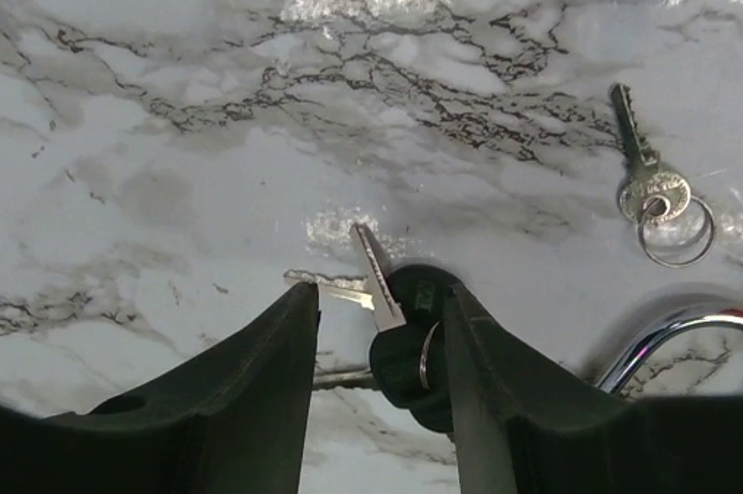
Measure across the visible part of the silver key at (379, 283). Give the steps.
True size: about 3.6 cm
Edge pixels: (363, 224), (392, 328)
Apparent size = sqrt((392 - 363)^2 + (328 - 224)^2) = 108 px
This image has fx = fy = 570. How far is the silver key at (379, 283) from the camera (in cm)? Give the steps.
Depth = focal length * true size / apparent size = 570 * 3.6 / 108 = 19.0 cm
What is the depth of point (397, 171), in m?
0.18
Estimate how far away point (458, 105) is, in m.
0.17
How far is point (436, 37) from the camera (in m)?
0.17
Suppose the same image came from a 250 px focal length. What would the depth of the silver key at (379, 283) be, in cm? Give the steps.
Depth = focal length * true size / apparent size = 250 * 3.6 / 108 = 8.3 cm
